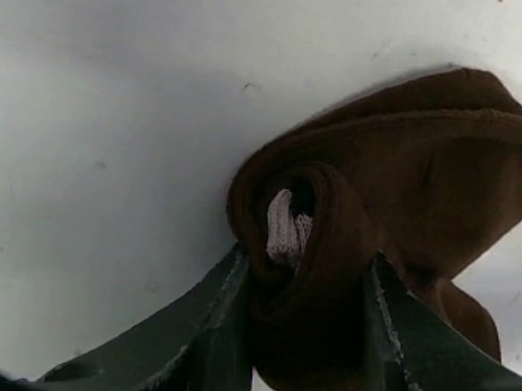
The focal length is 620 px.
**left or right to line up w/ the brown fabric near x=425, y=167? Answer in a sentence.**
I'm going with right.

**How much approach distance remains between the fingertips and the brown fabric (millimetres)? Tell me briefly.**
Close to 26 millimeters.

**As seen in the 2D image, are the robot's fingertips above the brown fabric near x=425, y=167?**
No.

